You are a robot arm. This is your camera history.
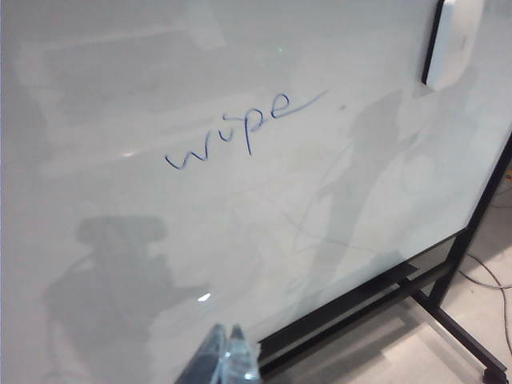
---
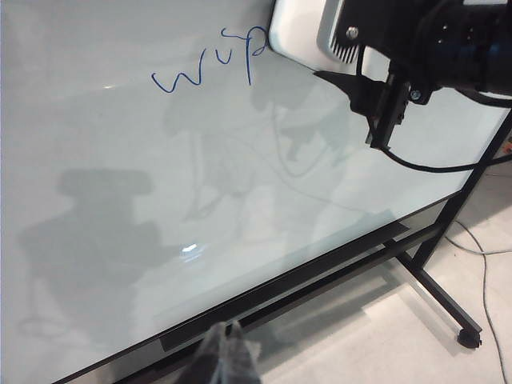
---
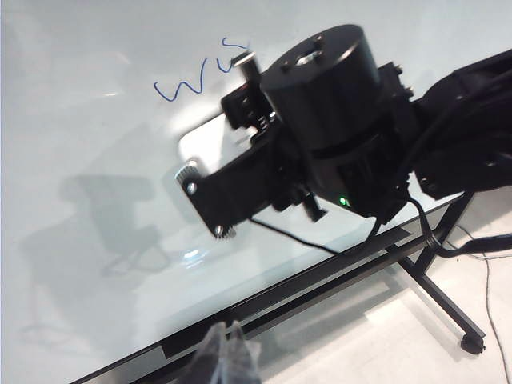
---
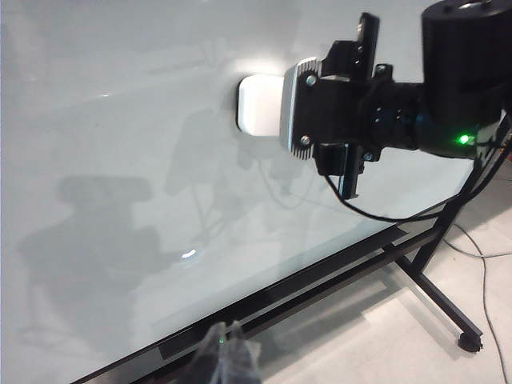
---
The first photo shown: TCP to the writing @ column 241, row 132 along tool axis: 34 centimetres
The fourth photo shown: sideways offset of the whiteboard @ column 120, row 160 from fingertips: left 13 centimetres
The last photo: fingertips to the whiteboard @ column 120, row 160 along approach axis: 27 centimetres
